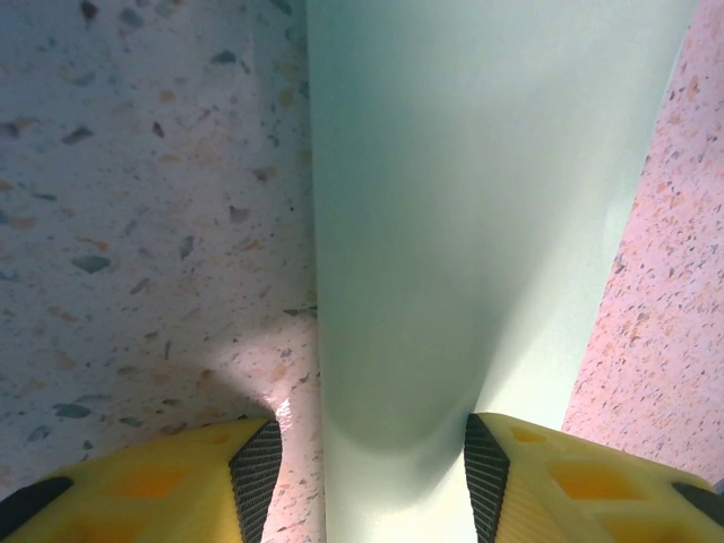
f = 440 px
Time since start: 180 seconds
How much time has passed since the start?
180 seconds have passed since the start.
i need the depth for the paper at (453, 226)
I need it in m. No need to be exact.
0.08
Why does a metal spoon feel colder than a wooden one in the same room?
Metal carries heat away from your hand faster than wood does.
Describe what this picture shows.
A gripper with yellow and black fingers is held over a pale greenish strip, with speckled surfaces on either side of it.
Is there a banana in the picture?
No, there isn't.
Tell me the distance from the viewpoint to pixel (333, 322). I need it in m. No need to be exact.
0.08
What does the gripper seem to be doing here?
Reaching for a pale flat strip
